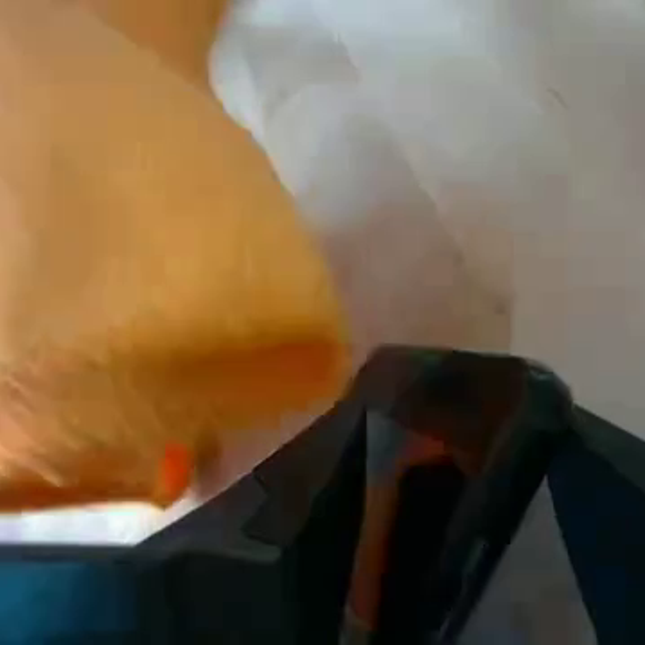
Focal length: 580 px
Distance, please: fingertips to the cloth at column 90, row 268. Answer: 7.1 cm
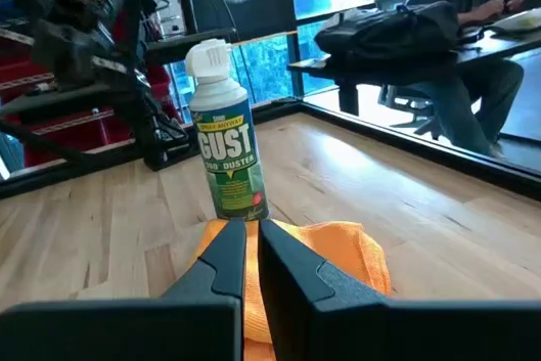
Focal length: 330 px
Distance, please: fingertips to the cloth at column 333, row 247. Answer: 22.4 cm
